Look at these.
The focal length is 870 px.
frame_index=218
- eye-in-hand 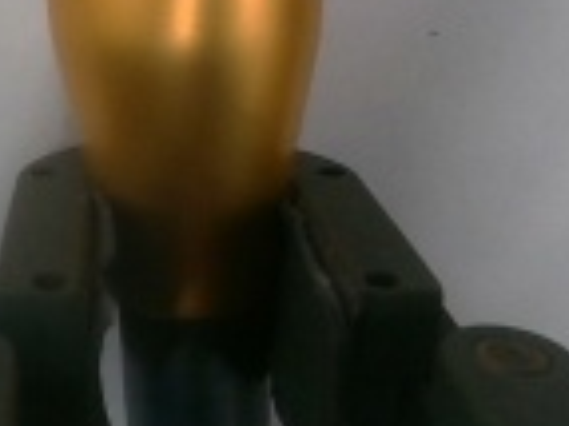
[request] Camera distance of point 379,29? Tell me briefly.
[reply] Its depth is about 10.6 centimetres.
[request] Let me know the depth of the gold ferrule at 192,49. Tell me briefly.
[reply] The depth is 6.9 centimetres.
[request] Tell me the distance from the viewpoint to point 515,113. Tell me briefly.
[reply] Point 515,113 sits about 11.3 centimetres away.
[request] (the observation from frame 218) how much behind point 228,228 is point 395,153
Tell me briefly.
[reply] Depth difference is 3.4 centimetres.
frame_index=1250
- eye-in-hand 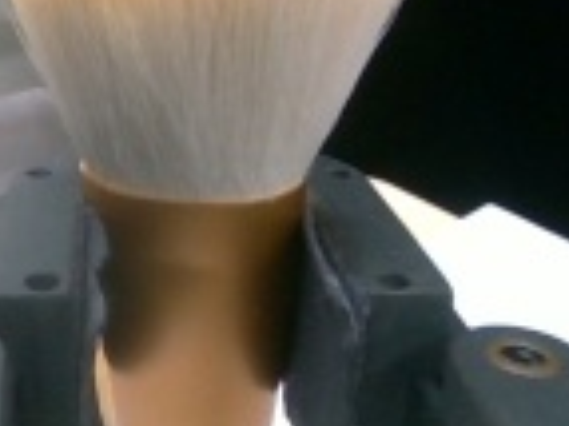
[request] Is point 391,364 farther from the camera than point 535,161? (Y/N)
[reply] N
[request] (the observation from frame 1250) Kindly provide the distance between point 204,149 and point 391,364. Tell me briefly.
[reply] Best guess: 2.5 centimetres.
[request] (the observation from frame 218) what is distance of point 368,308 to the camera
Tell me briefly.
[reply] Around 7.0 centimetres.
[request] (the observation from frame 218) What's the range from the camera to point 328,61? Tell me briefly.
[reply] That's 10.5 centimetres.
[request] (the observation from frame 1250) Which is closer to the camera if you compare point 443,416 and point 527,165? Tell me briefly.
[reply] Pretty sure it's point 443,416.
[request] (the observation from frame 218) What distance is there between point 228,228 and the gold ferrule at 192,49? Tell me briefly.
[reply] I get 1.7 centimetres.
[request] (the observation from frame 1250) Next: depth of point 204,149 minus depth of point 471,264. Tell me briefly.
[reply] Something like -48.6 centimetres.
